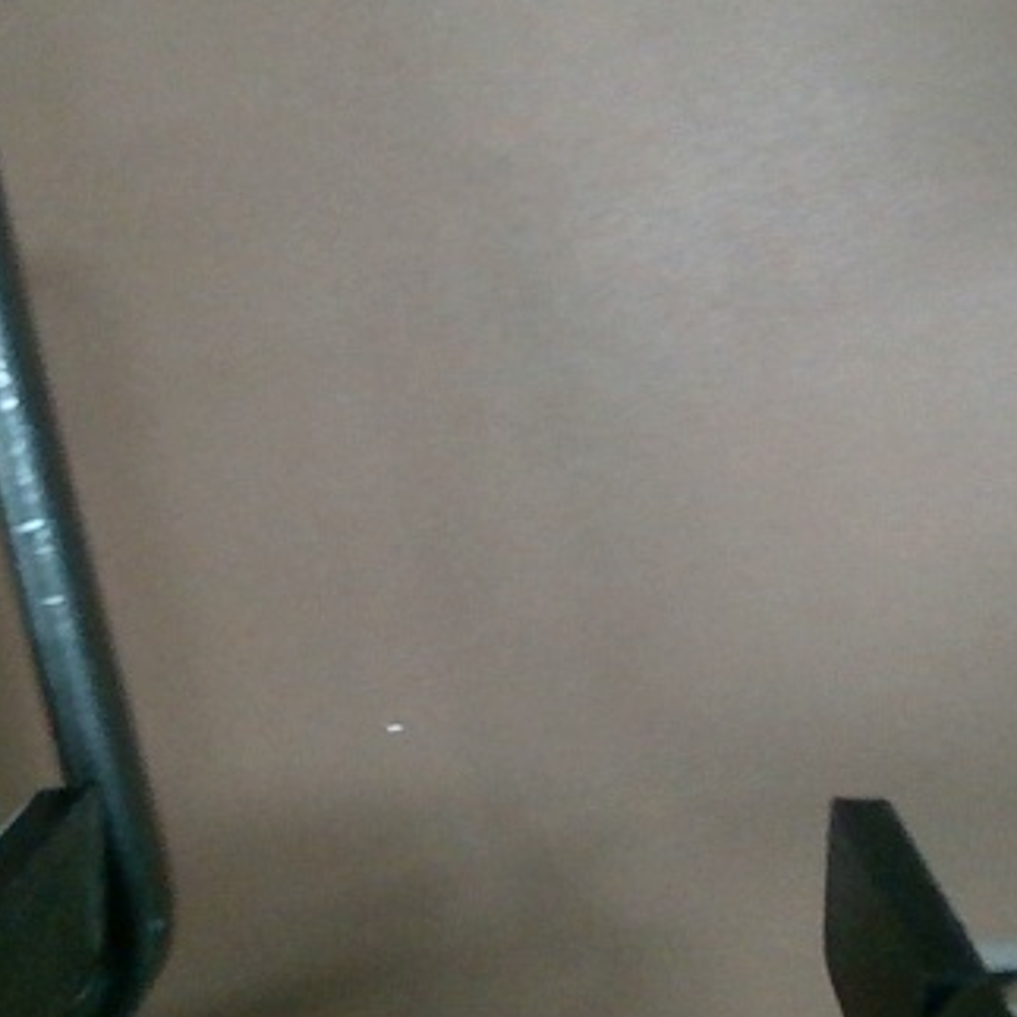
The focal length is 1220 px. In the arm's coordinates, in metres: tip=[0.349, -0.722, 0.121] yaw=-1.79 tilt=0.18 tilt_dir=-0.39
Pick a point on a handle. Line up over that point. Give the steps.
Handle: pixel (4, 458)
Going straight down, the gripper lands at: (491, 712)
Error right in the image ≈ -0.055 m
Error up in the image ≈ 0.055 m
Image right, in the arm's axes = (cos(yaw), sin(yaw)) = (cos(-1.79), sin(-1.79)) = (-0.217, -0.976)
Image up, in the arm's axes = (-sin(yaw), cos(yaw)) = (0.976, -0.217)
Move = error right · image right + error up · image up = -0.055 · (-0.217, -0.976) + 0.055 · (0.976, -0.217) = (0.066, 0.042) m
Goal = tip + move = (0.349, -0.722) + (0.066, 0.042) = (0.415, -0.680) m
Distance to move = √(0.066² + 0.042²) = 0.078 m
Lined up to begin with (within 0.02 m)? 0.078 ≥ 0.02, so no
